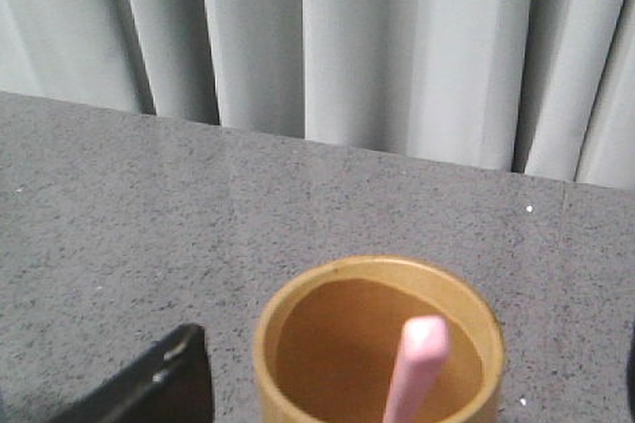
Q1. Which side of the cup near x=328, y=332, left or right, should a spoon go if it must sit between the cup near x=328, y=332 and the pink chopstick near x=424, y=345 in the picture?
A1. Right

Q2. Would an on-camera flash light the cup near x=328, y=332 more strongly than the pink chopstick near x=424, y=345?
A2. No

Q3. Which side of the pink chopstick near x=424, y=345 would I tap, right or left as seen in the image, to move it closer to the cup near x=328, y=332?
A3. Right

